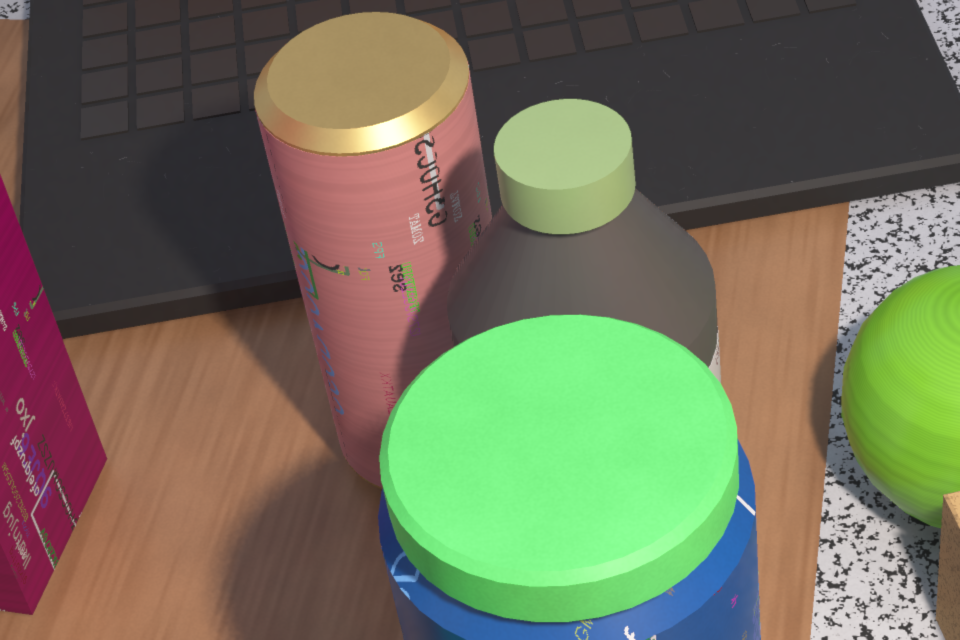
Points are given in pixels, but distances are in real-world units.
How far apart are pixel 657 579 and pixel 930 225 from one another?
278 mm

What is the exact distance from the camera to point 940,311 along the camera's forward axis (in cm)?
51.9

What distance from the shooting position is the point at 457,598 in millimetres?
395

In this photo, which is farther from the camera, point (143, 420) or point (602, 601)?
point (143, 420)

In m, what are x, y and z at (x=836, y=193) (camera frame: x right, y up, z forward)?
(0.110, 0.039, 0.639)

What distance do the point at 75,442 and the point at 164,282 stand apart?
0.074 m

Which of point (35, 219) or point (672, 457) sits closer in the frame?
point (672, 457)

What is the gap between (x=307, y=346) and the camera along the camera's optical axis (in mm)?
628

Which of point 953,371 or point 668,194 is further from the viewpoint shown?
point 668,194

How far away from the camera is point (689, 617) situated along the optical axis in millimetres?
396

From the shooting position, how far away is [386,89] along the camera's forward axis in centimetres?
49.6

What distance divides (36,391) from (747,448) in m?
0.196

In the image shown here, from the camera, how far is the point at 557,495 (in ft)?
1.293

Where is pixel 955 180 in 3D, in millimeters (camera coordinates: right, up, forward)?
(147, 43, 641)

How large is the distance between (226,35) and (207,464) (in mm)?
187

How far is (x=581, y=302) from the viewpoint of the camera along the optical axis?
17.94 inches

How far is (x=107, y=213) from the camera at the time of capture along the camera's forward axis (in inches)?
26.15

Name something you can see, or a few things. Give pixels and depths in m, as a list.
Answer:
- jar (568,491): 0.394 m
